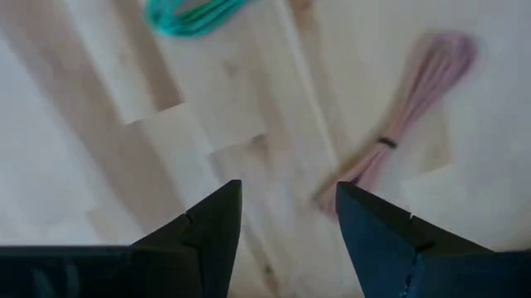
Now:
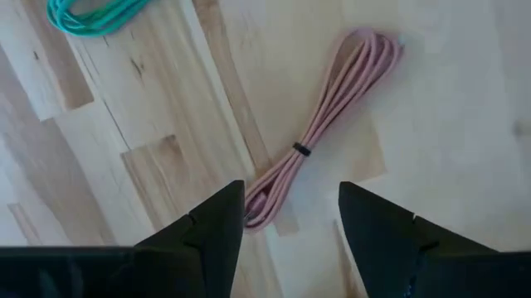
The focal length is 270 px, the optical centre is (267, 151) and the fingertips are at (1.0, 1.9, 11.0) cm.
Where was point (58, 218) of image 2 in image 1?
[138, 221]
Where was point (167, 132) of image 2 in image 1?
[256, 132]
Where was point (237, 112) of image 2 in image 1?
[326, 111]
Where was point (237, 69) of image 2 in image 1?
[327, 69]
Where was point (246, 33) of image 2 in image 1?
[337, 34]
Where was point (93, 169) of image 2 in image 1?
[179, 170]
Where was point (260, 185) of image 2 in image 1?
[349, 178]
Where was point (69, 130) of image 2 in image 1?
[155, 132]
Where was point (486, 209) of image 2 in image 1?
out of view
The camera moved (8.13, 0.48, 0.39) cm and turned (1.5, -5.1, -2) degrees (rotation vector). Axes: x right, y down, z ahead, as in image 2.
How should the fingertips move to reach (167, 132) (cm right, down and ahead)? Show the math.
Match in image 1: (256, 132)
Lens distortion: small
Without the rotation = (256, 132) rotated by (-1.5, 5.1, 2) degrees = (281, 139)
Shift in x = 281 − 167 = 114 px
Pixels from centre = 281 − 267 = 14 px
Depth = (focal length × move right − pixels from centre × move ahead) ÷ shift = (270 × 8.13 − 14 × 0.39) ÷ 114 = (2195.1 − 5.46) ÷ 114 = 2189.64 ÷ 114 = 19.2 cm
Right of the camera = (x − centre x) × depth ÷ focal length = (167 − 267) × 19.2 ÷ 270 = -7.1 cm
Down from the camera = (y − centre y) × depth ÷ focal length = (132 − 151) × 19.2 ÷ 270 = -1.4 cm
Offset = (right, down, depth) − fingertips = (-7.1, -1.4, 19.2) − (1.0, 1.9, 11.0) = (-8.1, -3.3, 8.2) cm
Between the fingers? no
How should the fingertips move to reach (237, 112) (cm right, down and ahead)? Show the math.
Match in image 1: (326, 111)
Lens distortion: small
Without the rotation = (326, 111) rotated by (-1.5, 5.1, 2) degrees = (353, 120)
Shift in x = 353 − 237 = 116 px
Pixels from centre = 353 − 267 = 86 px
Depth = (focal length × move right − pixels from centre × move ahead) ÷ shift = (270 × 8.13 − 86 × 0.39) ÷ 116 = (2195.1 − 33.54) ÷ 116 = 2161.56 ÷ 116 = 18.6 cm
Right of the camera = (x − centre x) × depth ÷ focal length = (237 − 267) × 18.6 ÷ 270 = -2.1 cm
Down from the camera = (y − centre y) × depth ÷ focal length = (112 − 151) × 18.6 ÷ 270 = -2.7 cm
Offset = (right, down, depth) − fingertips = (-2.1, -2.7, 18.6) − (1.0, 1.9, 11.0) = (-3.1, -4.6, 7.6) cm
Between the fingers? no
